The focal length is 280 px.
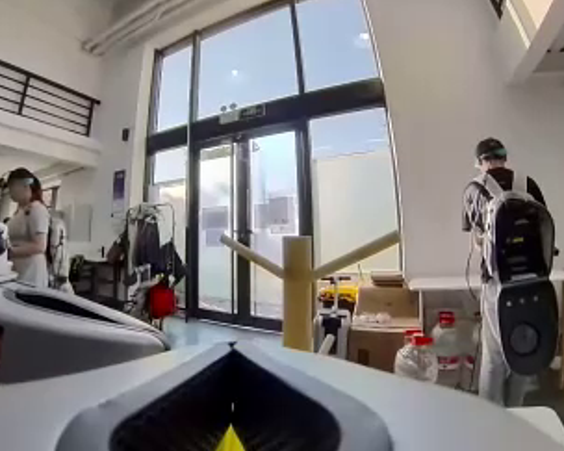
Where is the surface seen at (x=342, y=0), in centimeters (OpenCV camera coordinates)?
(87.9, -283.6, 297.2)

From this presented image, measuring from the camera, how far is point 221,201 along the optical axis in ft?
11.49

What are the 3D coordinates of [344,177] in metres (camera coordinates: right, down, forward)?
(0.671, -0.507, 2.987)

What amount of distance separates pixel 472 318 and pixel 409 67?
230.5 cm

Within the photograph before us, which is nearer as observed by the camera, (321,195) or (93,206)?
(321,195)

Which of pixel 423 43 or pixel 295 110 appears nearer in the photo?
pixel 423 43

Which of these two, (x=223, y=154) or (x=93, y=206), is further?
(x=93, y=206)

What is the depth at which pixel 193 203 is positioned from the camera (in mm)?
3630

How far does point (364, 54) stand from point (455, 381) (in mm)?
3234

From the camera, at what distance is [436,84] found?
7.862ft

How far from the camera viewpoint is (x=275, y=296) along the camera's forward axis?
3.23 meters

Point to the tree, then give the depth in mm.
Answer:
(297, 292), 198 mm

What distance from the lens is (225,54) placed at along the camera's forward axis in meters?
3.60

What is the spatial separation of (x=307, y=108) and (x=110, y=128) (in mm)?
3352

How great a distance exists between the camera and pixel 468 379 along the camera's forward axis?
176.4cm

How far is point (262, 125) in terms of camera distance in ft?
10.77

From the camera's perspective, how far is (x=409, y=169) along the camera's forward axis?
251.1 cm

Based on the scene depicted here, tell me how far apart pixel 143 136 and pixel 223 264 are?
8.036 ft
